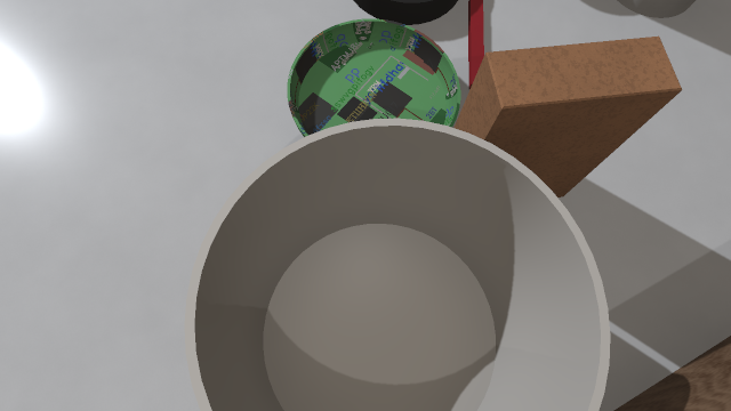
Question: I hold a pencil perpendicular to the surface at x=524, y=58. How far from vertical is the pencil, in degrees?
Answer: About 0°

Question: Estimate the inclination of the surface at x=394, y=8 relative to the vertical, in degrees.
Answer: About 0°

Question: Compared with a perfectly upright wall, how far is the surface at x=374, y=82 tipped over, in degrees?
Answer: About 90°

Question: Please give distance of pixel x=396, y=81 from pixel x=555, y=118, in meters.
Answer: About 0.161 m

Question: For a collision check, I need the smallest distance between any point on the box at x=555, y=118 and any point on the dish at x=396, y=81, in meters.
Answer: About 0.008 m

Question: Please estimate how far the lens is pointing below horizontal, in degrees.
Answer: About 69°

